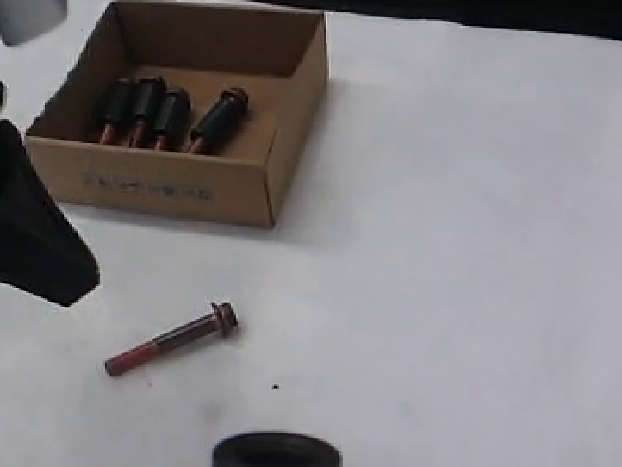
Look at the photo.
Query: Exceeds 7 centimetres in width: the cardboard box at pixel (209,50)? Return a boolean.
Result: True
Query: the bolt at pixel (223,319) vs the cardboard box at pixel (209,50), which is further away
Result: The cardboard box.
